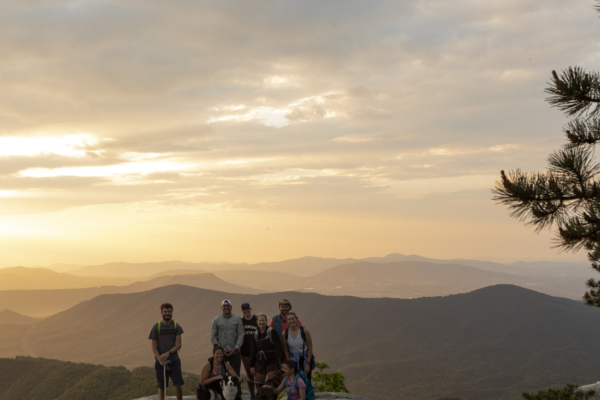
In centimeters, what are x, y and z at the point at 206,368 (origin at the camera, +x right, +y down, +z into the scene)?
(-241, 426, 1056)

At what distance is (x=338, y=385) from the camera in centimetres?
2209

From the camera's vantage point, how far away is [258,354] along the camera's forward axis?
1016cm

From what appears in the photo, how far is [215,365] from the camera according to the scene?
1013cm

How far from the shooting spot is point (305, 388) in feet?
33.3

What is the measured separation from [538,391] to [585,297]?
5.20 m

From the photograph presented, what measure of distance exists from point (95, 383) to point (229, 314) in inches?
2792

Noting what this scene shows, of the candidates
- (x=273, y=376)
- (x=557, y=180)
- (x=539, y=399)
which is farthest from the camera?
(x=539, y=399)

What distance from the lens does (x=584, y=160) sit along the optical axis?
21.2ft

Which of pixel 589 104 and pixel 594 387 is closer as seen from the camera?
pixel 589 104

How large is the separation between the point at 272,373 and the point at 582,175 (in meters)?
7.26

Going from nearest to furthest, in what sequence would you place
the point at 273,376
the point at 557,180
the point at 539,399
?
the point at 557,180 < the point at 273,376 < the point at 539,399

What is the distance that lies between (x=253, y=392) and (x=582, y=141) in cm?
878

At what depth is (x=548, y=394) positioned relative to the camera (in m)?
18.3

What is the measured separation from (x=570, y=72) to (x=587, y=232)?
7.73 ft

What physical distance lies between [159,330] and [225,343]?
1.72m

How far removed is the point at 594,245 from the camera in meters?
6.67

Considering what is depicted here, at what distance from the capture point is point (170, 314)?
34.1 feet

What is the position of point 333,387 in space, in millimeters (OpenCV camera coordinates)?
(1488, 9365, 21670)

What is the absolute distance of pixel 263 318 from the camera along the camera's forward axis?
10395mm

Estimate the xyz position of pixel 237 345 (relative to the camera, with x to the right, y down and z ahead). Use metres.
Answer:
(-1.57, 3.51, 10.19)

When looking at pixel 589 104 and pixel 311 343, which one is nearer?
pixel 589 104
